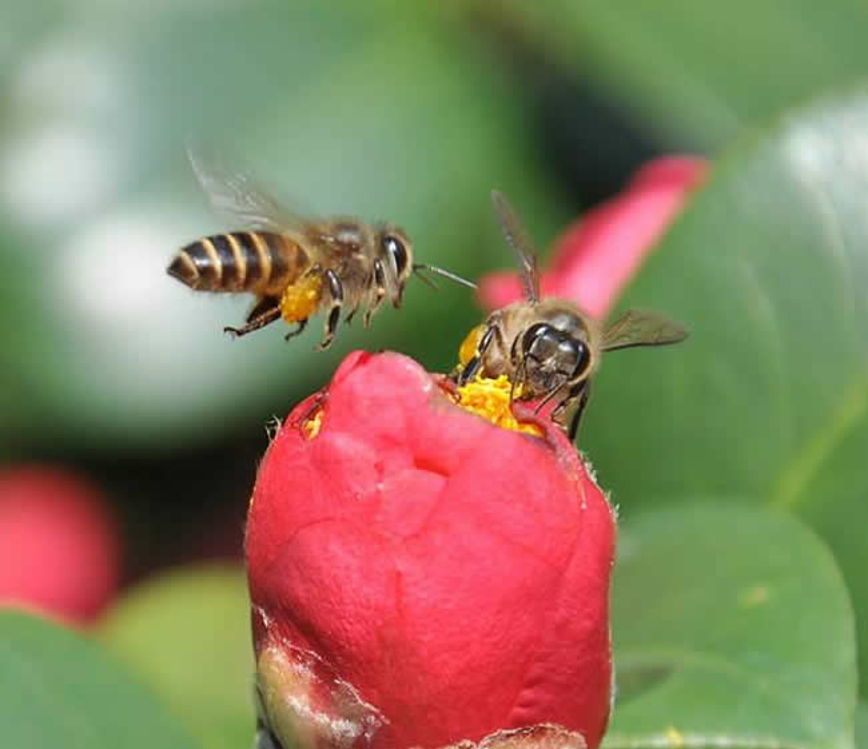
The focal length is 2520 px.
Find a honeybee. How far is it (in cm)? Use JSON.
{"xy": [295, 261], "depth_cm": 11.9}
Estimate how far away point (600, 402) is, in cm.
12.7
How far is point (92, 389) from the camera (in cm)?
17.5
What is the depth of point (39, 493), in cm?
17.7
